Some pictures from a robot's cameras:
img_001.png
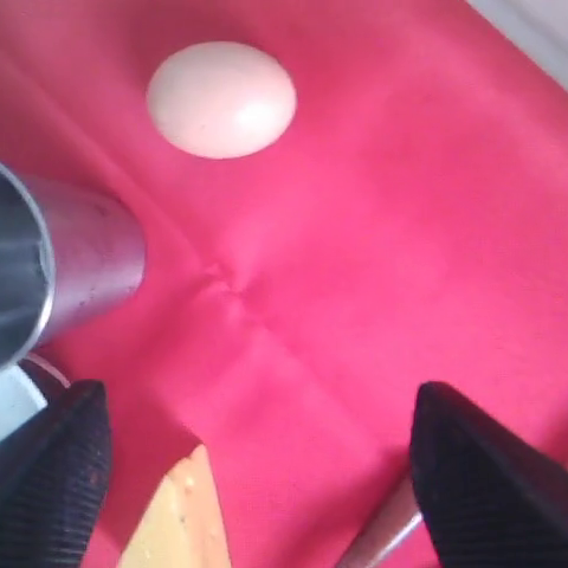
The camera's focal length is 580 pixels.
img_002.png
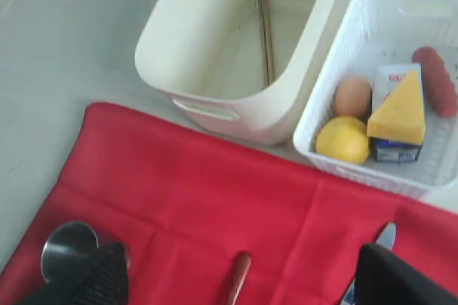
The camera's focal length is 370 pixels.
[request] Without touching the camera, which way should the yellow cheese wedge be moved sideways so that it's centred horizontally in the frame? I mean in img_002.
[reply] Left
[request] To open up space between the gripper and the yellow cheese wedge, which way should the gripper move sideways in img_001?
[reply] Right
